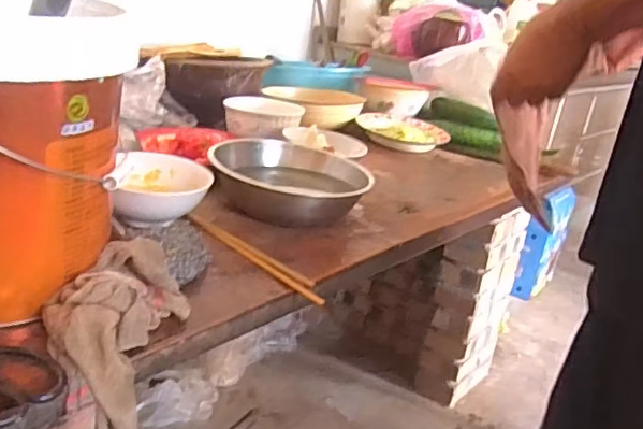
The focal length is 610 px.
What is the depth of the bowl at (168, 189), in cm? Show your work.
Endpoints: (112, 190), (210, 190)
Actual size ≈ 12.9 cm
Size in the image = 210 − 112 = 98 px
Depth = focal length × actual size ÷ size in the image = 610 × 12.9 ÷ 98 = 80.3 cm
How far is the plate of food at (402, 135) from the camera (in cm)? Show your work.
Endpoints: (356, 123), (450, 138)
Actual size ≈ 22.6 cm
Size in the image = √((450 − 356)² + (138 − 123)²) = 95 px
Depth = focal length × actual size ÷ size in the image = 610 × 22.6 ÷ 95 = 145.1 cm
